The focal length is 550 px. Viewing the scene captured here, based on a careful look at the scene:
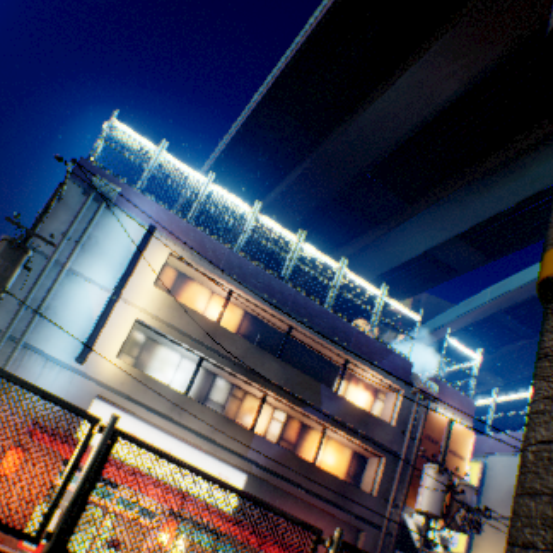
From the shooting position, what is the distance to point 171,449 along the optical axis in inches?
694

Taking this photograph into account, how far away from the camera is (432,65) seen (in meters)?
26.1

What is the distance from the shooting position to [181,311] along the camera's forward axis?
19351mm

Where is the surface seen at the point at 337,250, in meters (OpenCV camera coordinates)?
(4.11, -1.68, 41.21)

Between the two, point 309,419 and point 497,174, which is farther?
point 497,174

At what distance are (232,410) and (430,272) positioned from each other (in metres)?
24.1

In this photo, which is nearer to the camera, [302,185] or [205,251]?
[205,251]

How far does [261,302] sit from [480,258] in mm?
21033

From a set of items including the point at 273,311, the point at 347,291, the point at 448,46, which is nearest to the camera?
the point at 273,311

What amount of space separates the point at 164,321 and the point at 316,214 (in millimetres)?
21787

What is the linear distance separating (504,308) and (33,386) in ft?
125

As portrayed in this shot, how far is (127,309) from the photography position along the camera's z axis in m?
18.3

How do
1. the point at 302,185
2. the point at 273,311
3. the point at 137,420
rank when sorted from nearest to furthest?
the point at 137,420, the point at 273,311, the point at 302,185

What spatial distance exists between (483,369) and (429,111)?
74.2 ft

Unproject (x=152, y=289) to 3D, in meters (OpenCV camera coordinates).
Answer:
(-4.49, 0.51, 19.08)

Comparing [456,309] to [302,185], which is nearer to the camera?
[302,185]

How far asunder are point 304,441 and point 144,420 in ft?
22.4

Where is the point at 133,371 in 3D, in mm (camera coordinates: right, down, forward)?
(-4865, 3226, 17697)

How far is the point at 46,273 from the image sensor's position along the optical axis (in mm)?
17100

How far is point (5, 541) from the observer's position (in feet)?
46.1

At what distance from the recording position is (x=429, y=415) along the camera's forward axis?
23.2 metres

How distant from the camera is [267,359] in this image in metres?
20.4

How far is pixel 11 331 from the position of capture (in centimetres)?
1587
